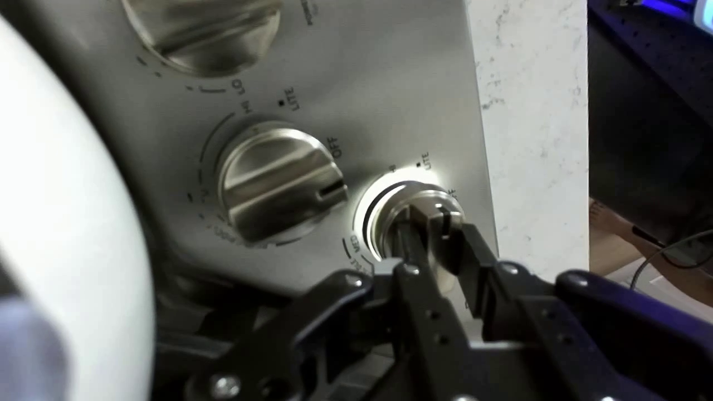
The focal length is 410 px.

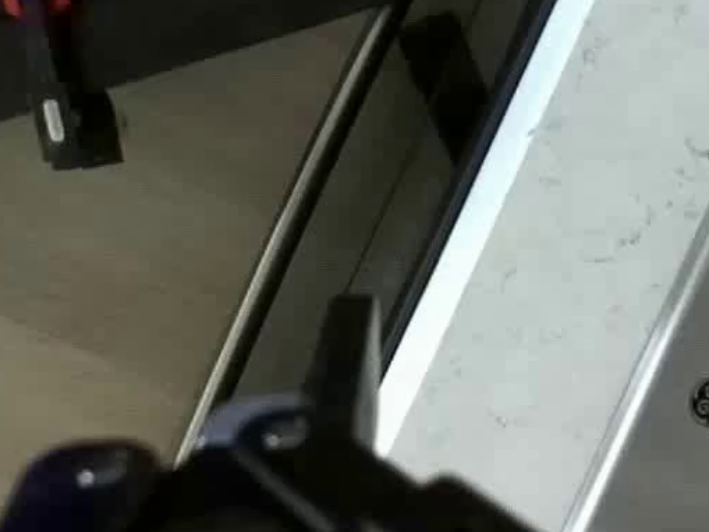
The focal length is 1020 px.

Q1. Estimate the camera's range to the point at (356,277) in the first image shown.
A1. About 118 mm from the camera.

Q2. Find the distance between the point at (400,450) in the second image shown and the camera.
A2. Estimated at 337 mm.

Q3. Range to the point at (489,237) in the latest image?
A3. The depth is 330 mm.

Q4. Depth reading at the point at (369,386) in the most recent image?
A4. Approximately 140 mm.

